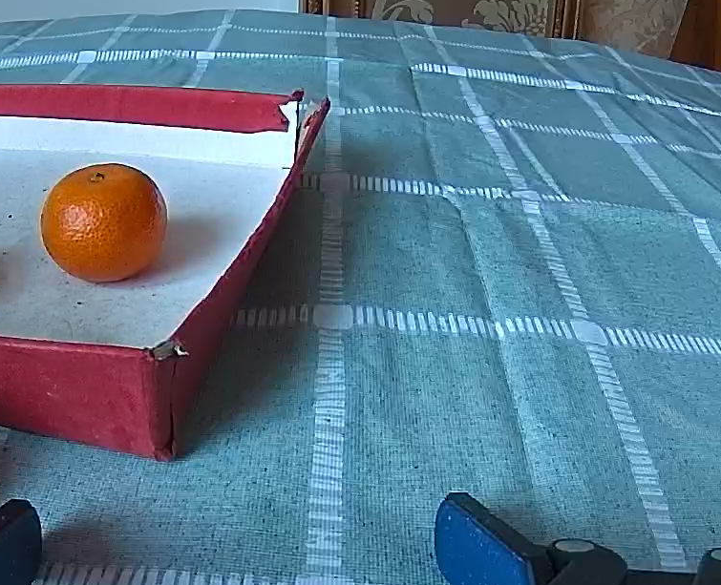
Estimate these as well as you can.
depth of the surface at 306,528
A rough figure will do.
6 in

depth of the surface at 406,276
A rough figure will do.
10 in

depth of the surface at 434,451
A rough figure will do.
7 in

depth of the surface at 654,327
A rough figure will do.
10 in

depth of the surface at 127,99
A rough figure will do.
12 in

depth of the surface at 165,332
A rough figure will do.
8 in

